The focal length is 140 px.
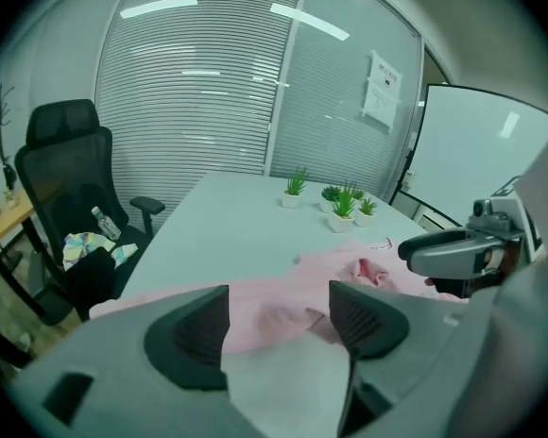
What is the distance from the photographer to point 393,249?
0.320 m

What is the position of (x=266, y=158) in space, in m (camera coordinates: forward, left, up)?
(0.737, 0.039, 0.332)

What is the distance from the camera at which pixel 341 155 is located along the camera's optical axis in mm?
824

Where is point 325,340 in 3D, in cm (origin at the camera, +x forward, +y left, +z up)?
(13.8, -6.2, -14.9)

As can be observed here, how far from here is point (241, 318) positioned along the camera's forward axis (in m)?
0.152

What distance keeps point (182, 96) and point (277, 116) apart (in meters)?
0.485

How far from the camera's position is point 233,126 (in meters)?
0.626

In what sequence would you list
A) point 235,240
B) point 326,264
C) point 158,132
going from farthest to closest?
1. point 158,132
2. point 235,240
3. point 326,264

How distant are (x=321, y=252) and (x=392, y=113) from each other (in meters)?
1.181

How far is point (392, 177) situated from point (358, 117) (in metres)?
0.637

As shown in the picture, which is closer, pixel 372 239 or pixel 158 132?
pixel 372 239

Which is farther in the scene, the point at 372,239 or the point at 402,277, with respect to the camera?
the point at 372,239

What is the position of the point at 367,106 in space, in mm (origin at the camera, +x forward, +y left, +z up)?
(651, -582, 710)

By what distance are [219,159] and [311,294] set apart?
74.7cm

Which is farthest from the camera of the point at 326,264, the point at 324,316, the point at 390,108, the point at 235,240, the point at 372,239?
the point at 390,108

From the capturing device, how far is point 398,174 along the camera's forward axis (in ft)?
3.080

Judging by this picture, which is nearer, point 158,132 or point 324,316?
point 324,316

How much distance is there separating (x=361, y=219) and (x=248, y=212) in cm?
33.8

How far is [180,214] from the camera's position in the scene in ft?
1.025

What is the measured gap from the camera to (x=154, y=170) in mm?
640

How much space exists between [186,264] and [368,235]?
446 mm

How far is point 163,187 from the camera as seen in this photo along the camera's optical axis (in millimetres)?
700

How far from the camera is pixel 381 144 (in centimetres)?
82.4
